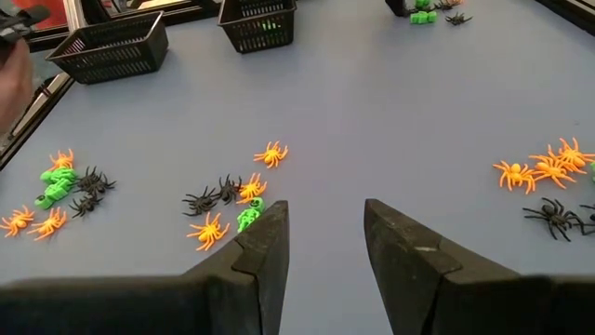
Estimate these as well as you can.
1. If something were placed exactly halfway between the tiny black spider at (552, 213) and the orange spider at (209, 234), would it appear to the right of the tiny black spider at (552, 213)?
no
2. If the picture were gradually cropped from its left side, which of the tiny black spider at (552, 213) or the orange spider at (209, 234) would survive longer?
the tiny black spider
